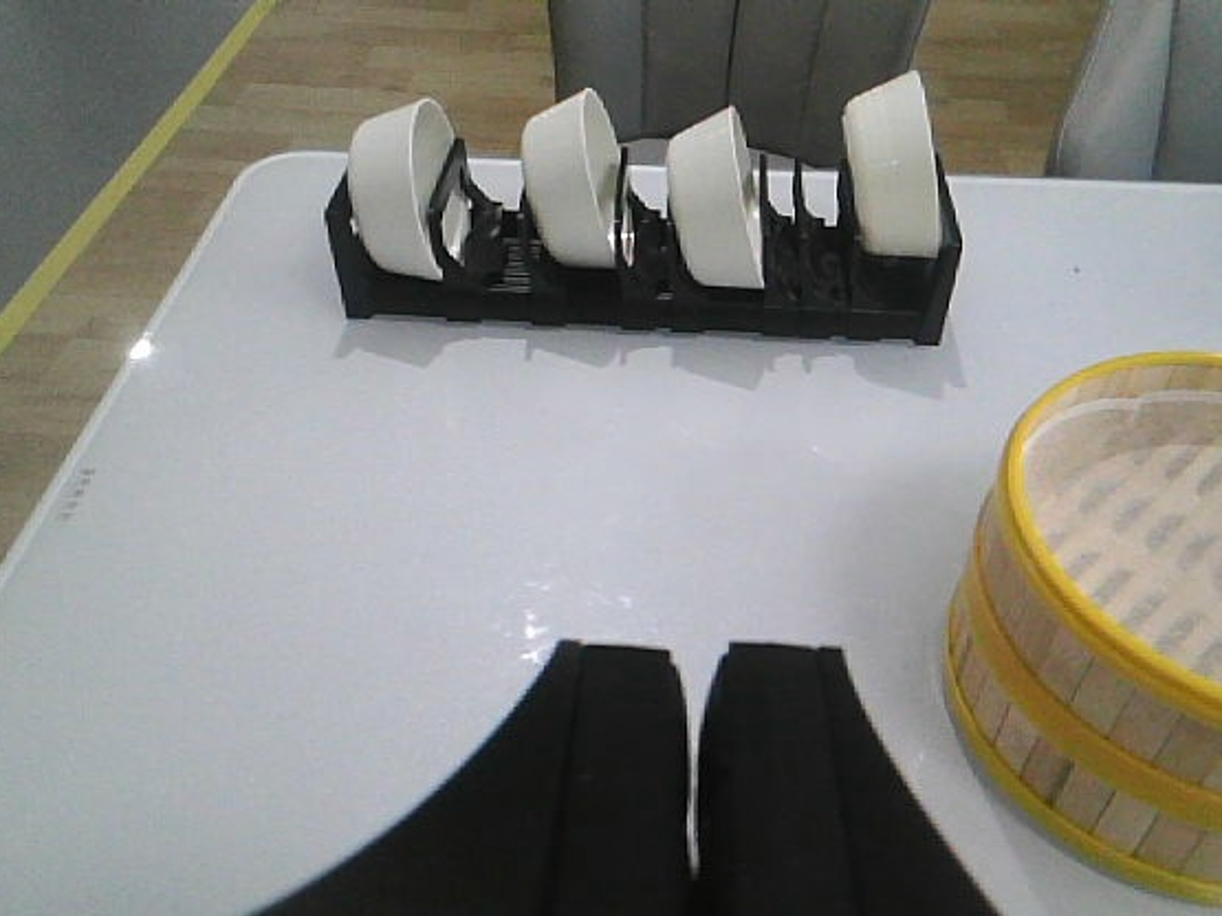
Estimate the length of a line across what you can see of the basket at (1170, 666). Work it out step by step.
True size ~ 24.2 cm
Opposite edges: (1171, 353), (1171, 892)
Size in pixels = 892 - 353 = 539 px
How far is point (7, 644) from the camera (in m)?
0.528
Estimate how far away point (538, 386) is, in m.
0.683
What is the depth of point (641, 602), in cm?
56.2
